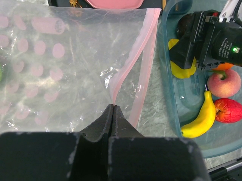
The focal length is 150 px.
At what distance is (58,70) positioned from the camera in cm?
30.6

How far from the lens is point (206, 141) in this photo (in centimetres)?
41.5

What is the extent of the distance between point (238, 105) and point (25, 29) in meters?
0.512

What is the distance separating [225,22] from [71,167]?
309 mm

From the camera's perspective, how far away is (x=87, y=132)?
8.0 cm

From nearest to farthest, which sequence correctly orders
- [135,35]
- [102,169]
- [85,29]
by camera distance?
1. [102,169]
2. [85,29]
3. [135,35]

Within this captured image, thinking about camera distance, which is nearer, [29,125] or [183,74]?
[29,125]

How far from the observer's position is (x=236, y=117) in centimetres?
36.3

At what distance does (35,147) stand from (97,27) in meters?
0.337

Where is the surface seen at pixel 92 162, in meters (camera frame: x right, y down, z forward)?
(-0.010, 0.026, 0.053)

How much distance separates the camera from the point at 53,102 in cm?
30.3

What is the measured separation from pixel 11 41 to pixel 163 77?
338 mm

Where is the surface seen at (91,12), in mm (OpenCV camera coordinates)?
(-65, -173, 323)

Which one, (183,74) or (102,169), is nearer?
(102,169)

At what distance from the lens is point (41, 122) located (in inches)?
11.67

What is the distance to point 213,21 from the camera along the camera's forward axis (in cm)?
23.4

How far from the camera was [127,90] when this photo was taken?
0.349m

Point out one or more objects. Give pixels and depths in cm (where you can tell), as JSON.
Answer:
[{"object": "zip-top bag", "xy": [68, 68], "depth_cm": 31.2}, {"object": "zipper", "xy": [153, 40]}]
